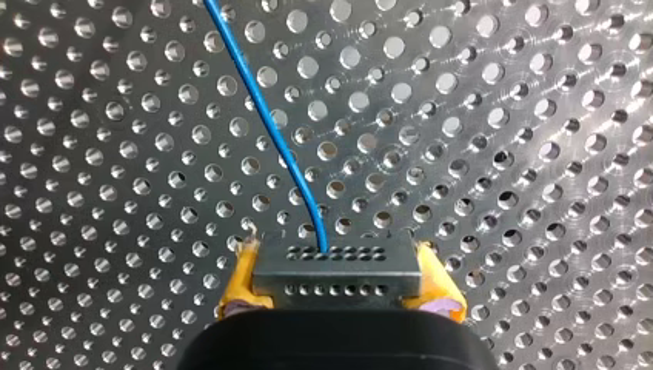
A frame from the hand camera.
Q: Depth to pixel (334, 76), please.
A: Approximately 214 mm.
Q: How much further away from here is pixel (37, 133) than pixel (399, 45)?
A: Approximately 35 mm.
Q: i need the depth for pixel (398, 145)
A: Approximately 221 mm.
